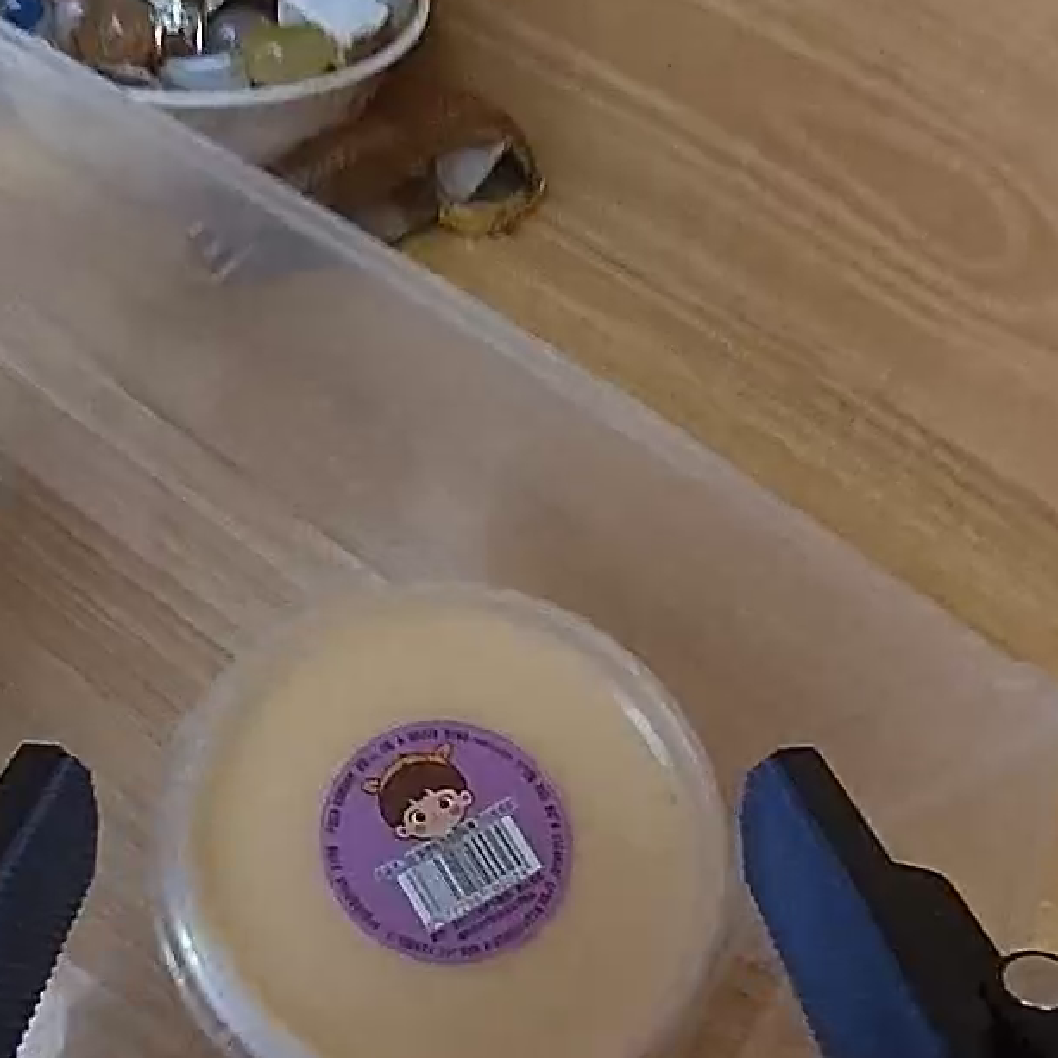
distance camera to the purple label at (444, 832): 11.8 cm
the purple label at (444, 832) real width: 2.9 cm
